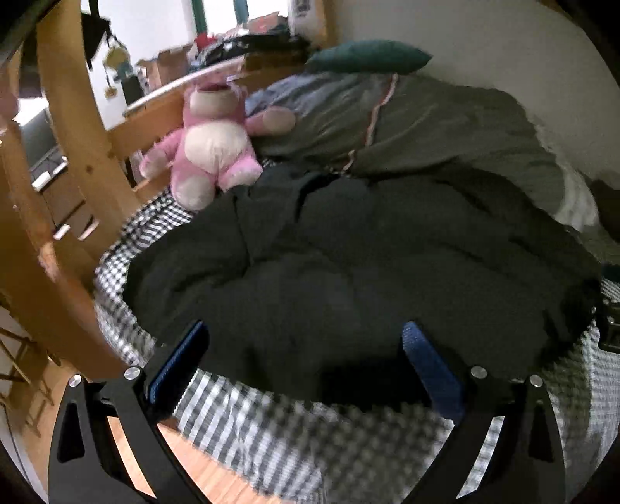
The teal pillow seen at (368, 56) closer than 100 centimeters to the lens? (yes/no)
yes
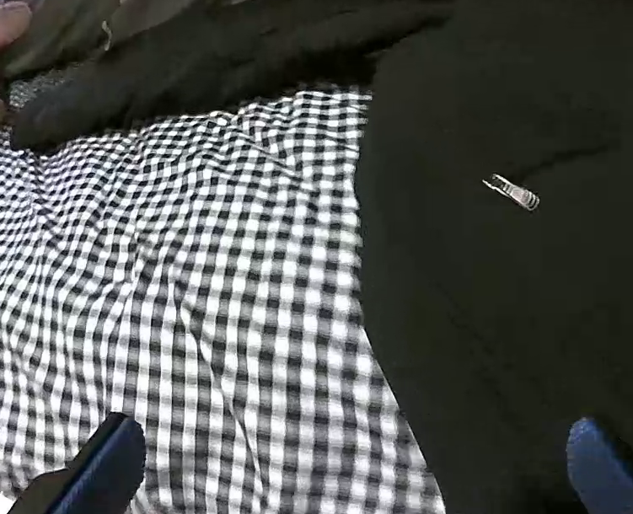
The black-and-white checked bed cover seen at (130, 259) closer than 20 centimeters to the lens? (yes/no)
no
